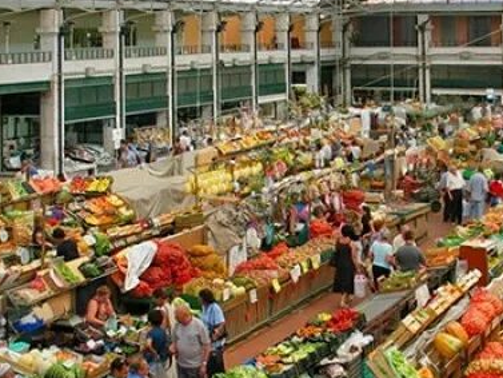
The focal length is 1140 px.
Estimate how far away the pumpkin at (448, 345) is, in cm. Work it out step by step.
Opposite edges: (434, 337), (460, 352)
Physical span ≈ 27.1 cm
Span in pixels = sqrt((460 - 434)^2 + (352 - 337)^2) = 30 px
Distance = focal length * physical span / span in pixels = 1140 * 27.1 / 30 = 1029.8 cm
